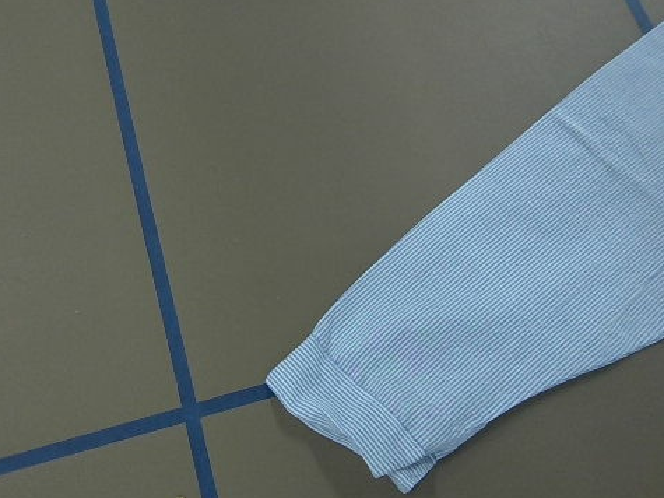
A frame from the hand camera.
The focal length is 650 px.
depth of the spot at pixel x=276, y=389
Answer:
41.6 cm
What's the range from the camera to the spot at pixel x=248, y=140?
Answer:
47.9 cm
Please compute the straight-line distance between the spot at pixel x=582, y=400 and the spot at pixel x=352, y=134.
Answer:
24.0 cm
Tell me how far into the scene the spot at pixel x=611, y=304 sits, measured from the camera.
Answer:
44.2 cm
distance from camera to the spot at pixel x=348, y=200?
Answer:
46.6 cm
